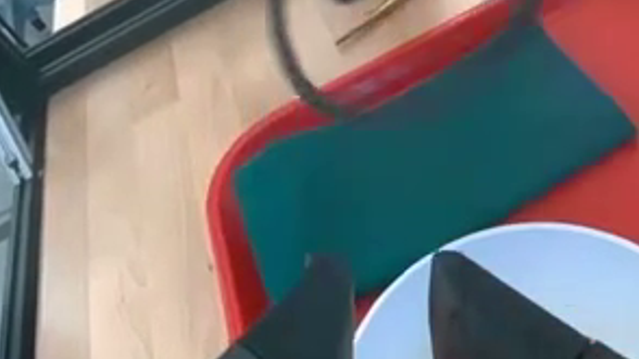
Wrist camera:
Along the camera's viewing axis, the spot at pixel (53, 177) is 0.61 m out.
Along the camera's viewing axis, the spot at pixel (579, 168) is 0.40 m out.
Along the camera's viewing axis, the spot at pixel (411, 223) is 0.42 m out.
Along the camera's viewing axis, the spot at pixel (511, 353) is 0.08 m out.
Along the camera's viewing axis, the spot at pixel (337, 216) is 0.44 m out.
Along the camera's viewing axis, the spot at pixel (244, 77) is 0.59 m out.
